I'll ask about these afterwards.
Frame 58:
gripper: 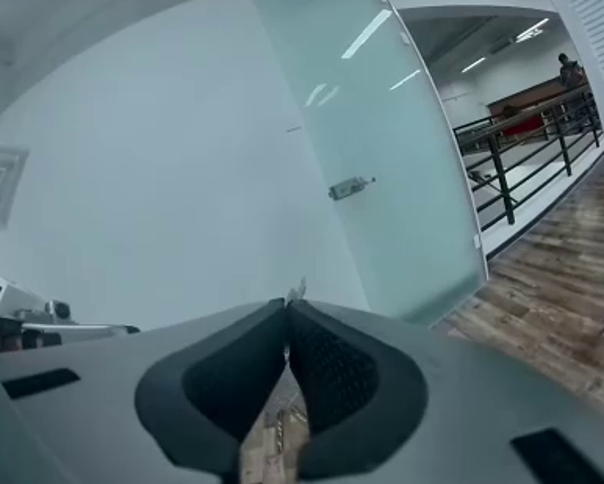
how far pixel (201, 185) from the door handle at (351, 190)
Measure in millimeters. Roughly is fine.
762

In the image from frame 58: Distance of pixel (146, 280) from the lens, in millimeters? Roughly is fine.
1163

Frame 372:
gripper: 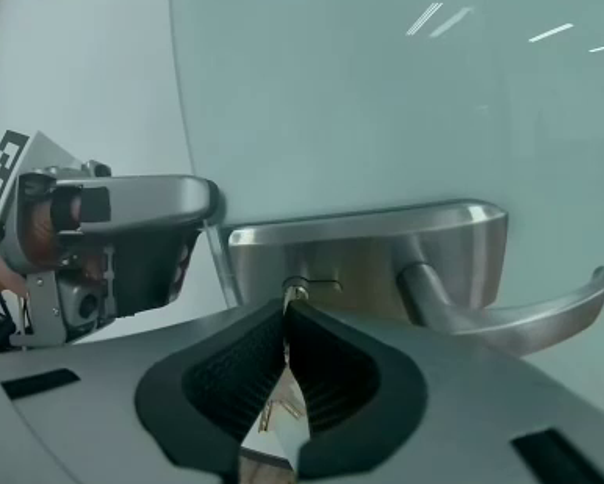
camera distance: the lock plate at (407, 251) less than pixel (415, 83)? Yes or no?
no

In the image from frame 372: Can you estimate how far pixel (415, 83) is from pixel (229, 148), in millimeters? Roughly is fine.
109

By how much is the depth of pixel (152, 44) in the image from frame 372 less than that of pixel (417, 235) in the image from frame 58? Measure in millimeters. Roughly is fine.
1208

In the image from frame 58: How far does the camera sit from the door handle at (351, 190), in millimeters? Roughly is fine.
1147

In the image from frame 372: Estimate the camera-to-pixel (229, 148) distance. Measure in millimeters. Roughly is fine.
125

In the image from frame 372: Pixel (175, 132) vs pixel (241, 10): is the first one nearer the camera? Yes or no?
no

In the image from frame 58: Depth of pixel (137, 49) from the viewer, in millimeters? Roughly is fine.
919

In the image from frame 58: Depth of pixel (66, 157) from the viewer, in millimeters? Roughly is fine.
984

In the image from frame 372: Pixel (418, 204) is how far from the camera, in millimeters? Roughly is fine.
123

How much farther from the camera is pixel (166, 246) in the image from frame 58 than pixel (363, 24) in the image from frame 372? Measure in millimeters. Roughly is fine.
1056

